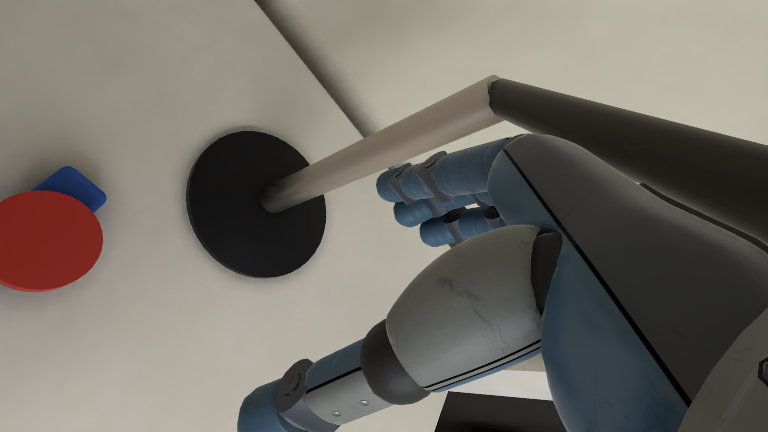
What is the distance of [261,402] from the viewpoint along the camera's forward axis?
0.367 ft

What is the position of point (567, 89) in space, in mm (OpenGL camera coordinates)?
(246, 170, -587)

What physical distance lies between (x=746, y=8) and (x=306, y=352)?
639mm

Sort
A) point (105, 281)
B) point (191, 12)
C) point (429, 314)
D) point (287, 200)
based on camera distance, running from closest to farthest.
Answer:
point (429, 314) < point (105, 281) < point (287, 200) < point (191, 12)

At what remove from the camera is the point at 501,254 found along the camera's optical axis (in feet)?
0.260

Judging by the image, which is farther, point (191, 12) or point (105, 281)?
point (191, 12)

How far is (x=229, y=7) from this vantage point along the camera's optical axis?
0.620 metres

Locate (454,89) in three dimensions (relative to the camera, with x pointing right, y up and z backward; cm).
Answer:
(10.6, 19.0, -65.8)

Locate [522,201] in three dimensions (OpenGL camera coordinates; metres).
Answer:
(0.030, 0.003, -0.094)

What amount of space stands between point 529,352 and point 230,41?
2.100 ft

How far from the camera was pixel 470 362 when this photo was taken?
0.082 metres

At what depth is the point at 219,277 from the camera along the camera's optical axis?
0.530 m

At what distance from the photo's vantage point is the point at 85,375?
1.376ft

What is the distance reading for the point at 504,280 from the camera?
3.03 inches

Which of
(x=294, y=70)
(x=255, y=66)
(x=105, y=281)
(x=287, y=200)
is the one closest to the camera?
(x=105, y=281)

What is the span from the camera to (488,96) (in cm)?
32.3

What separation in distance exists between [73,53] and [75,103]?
57 millimetres

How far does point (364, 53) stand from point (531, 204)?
0.642m

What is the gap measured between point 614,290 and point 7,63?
1.854 feet

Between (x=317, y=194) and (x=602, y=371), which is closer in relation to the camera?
(x=602, y=371)

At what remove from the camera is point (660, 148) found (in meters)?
0.163

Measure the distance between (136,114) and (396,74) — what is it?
0.368m

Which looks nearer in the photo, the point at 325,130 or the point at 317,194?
the point at 317,194
